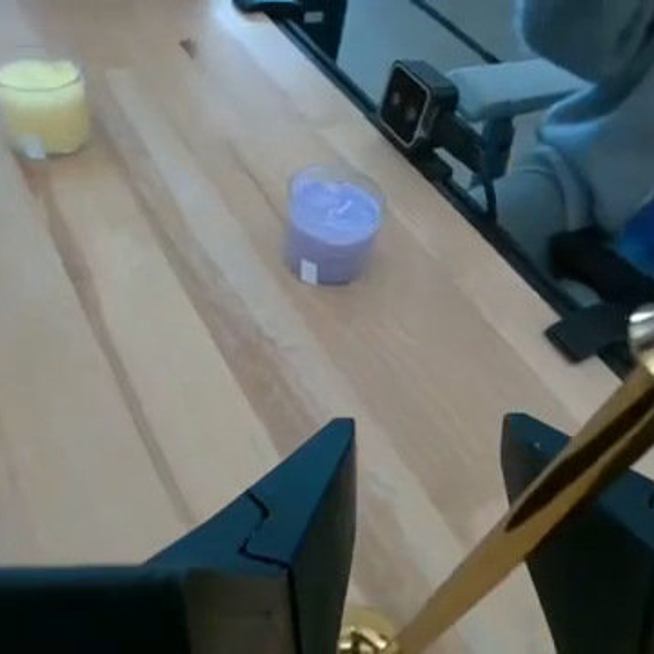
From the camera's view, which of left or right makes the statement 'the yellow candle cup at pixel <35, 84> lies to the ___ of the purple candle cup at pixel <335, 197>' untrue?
Right
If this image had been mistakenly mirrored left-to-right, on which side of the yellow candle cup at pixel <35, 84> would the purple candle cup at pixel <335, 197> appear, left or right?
Left
